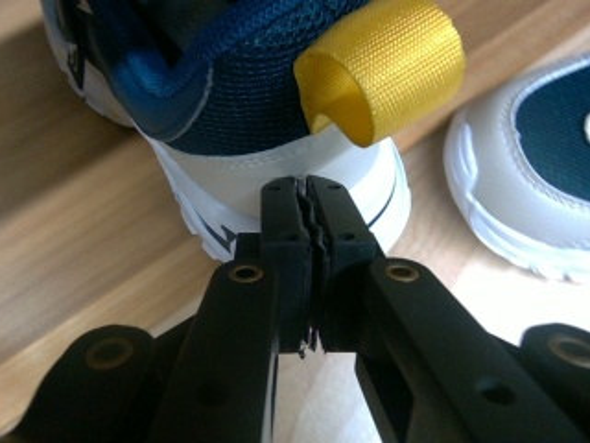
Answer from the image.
* **farther object (point (165,137) | point (4,220)):** Point (4,220).
* **farther object (point (570,120) | point (246,163)):** Point (570,120).
* **farther object (point (568,218) | point (94,187)):** Point (94,187).
